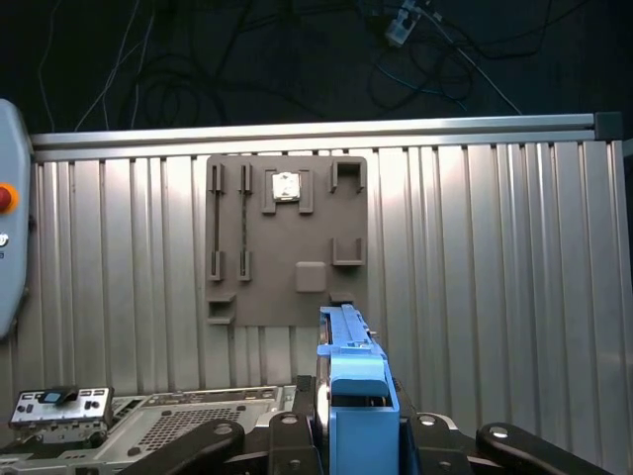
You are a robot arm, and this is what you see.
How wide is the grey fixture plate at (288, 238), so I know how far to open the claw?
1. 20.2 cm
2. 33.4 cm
1
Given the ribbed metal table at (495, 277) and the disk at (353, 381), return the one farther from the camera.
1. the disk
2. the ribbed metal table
2
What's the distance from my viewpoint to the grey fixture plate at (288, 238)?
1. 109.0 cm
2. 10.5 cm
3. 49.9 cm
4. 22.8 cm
3
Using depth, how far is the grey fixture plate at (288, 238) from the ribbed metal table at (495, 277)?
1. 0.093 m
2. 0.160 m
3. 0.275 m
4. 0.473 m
3
